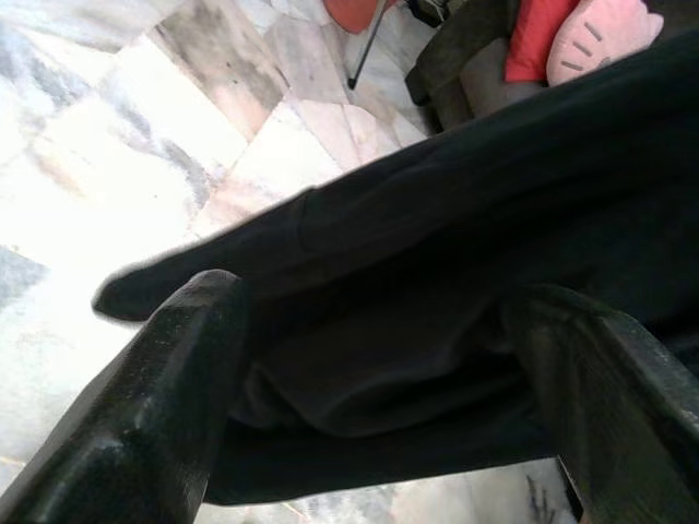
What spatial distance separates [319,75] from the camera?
1.300 meters

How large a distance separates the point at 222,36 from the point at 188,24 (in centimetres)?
8.6

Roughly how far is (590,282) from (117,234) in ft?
2.602

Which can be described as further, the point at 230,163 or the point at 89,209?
the point at 230,163

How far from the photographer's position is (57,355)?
0.626m

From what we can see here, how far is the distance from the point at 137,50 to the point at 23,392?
0.683m

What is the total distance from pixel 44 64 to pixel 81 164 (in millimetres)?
192

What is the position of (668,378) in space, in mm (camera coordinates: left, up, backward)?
(-44, -16, -61)

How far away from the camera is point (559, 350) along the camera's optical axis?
3.09 inches

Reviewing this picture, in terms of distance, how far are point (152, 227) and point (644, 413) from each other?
2.756ft

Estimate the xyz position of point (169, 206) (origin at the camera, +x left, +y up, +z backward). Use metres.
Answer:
(0.346, 0.106, -0.831)

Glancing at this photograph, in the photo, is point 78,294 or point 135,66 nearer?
point 78,294

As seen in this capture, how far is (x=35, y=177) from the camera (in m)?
0.694

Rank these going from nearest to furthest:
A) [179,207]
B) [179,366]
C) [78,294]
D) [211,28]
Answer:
[179,366]
[78,294]
[179,207]
[211,28]

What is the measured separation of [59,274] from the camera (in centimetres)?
66.7

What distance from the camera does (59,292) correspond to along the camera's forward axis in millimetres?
659

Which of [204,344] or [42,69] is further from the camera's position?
[42,69]

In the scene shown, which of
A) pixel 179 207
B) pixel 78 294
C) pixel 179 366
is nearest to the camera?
pixel 179 366

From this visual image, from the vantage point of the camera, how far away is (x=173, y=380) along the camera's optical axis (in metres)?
0.062

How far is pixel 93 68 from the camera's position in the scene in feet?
2.696

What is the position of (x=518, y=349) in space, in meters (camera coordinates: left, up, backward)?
(-0.036, -0.019, -0.096)

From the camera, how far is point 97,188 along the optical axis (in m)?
0.754
